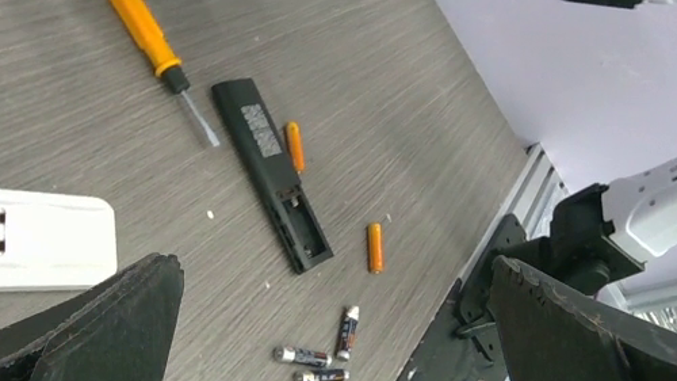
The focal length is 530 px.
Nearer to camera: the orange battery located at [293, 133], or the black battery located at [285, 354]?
Looks like the black battery.
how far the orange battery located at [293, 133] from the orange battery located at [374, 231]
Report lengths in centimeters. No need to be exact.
About 11 centimeters.
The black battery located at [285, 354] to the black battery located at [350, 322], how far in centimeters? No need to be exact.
Somewhere around 7 centimeters.
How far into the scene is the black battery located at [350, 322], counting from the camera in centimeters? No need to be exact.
It's about 40 centimeters away.
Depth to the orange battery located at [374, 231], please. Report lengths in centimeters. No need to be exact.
It's roughly 46 centimeters from the lens.
